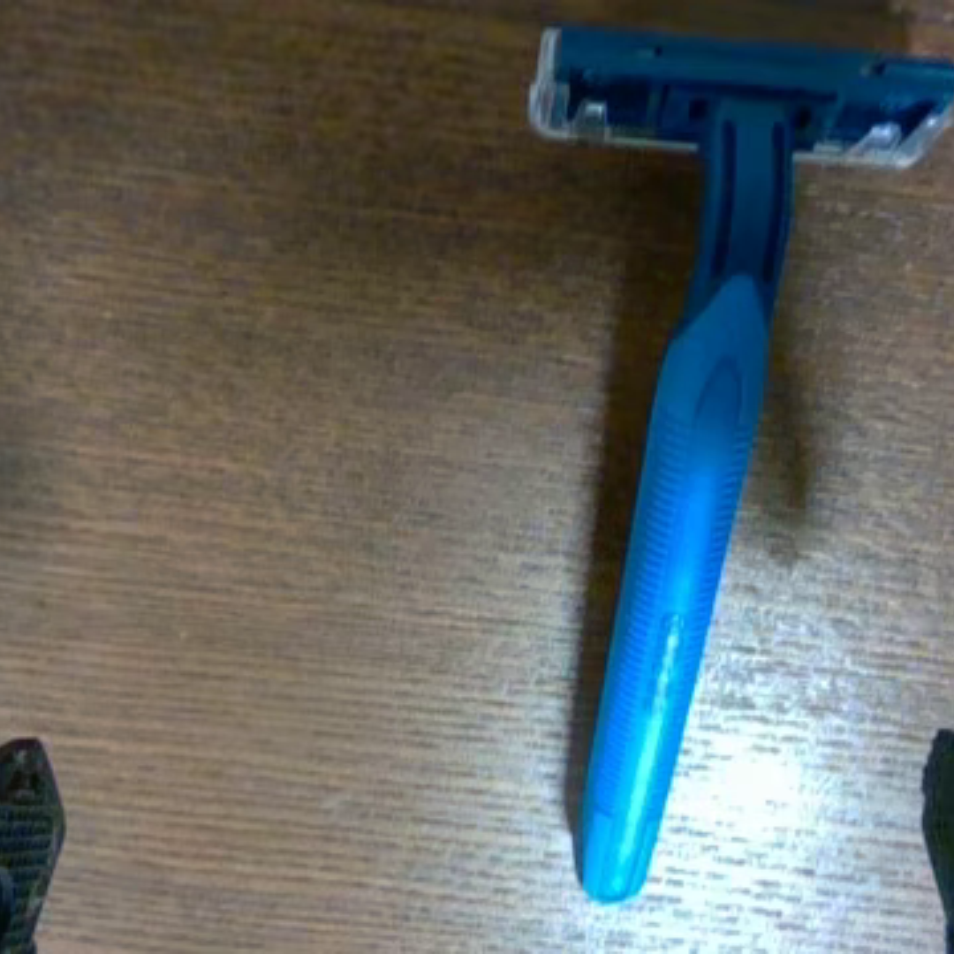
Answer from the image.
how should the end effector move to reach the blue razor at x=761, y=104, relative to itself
Roughly 3.0 centimeters right, 6.9 centimeters up and 2.3 centimeters forward.
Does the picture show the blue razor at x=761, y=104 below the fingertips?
No.
